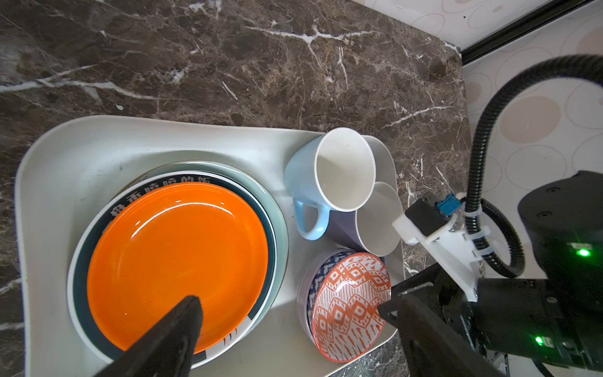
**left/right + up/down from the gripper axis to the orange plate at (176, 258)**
Left 11.7 cm and down 6.0 cm.

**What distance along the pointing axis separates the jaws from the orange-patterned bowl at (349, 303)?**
10.4 cm.

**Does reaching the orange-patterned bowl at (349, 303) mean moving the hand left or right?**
Right.

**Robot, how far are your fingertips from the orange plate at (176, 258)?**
16.2 cm.

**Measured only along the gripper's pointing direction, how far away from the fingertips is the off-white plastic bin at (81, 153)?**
11.4 cm.

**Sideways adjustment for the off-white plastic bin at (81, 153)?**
Left 18.3 cm.

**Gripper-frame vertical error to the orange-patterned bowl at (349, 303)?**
Down 13.7 cm.

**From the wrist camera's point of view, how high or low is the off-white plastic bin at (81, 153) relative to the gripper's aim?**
Up 3.2 cm.

